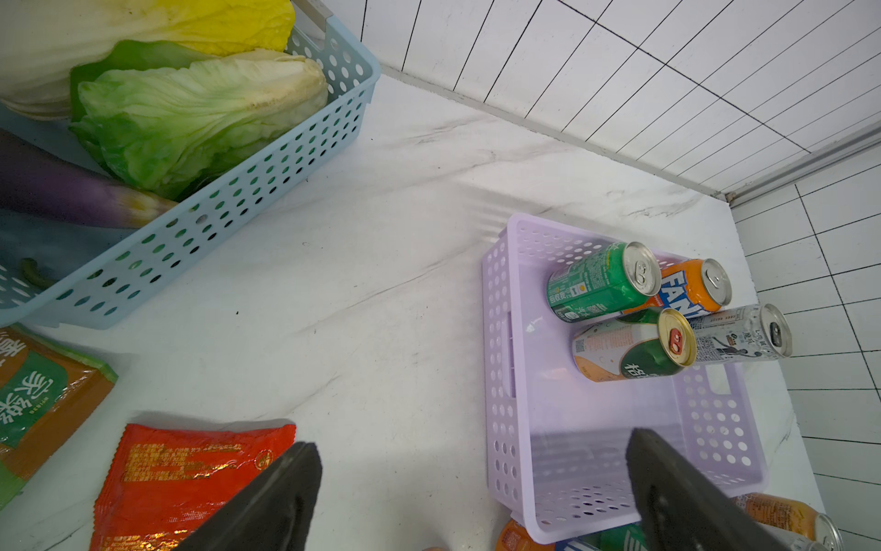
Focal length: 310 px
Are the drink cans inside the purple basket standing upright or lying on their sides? Lying on their sides
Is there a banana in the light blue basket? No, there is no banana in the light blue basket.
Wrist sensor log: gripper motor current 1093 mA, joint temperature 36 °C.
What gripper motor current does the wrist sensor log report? 1093 mA
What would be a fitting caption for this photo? A robot gripper hovers over a white marbled surface with baskets of vegetables and drink cans.
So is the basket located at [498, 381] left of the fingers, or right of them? right
